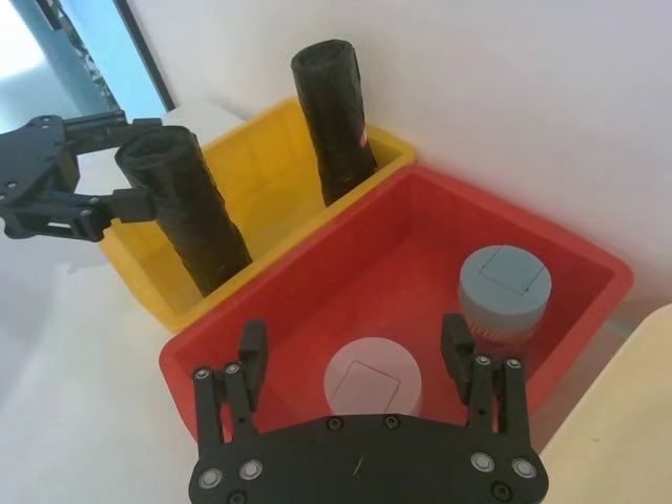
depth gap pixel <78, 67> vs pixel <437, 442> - 170.4 centimeters.
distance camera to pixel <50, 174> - 20.7 centimeters.
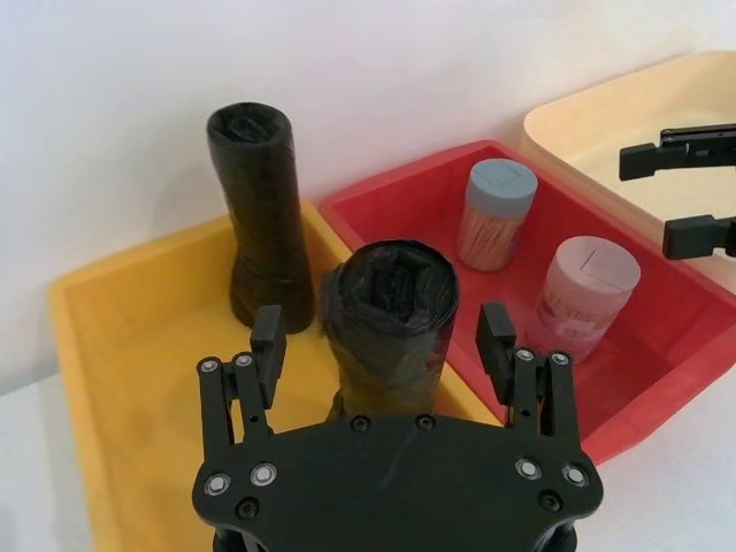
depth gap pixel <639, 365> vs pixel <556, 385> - 17.7 centimeters.
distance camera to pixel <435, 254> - 16.2 centimeters.
